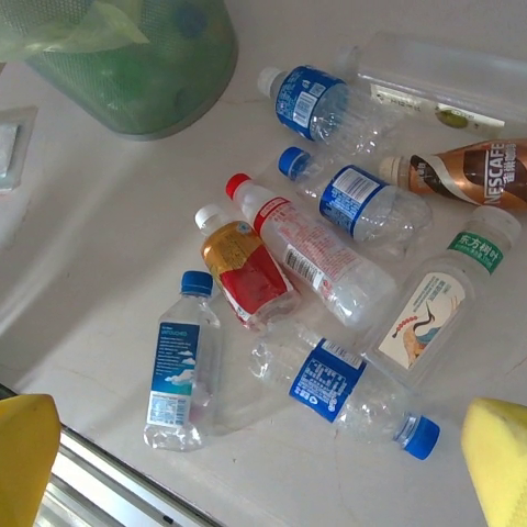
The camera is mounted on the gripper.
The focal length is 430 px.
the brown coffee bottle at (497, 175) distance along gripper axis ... 27 cm
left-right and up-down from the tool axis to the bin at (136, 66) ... left by 12 cm and up by 6 cm
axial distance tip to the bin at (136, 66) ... 39 cm
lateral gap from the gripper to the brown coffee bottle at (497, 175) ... right by 19 cm
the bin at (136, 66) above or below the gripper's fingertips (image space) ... above
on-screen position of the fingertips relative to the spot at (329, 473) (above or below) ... above
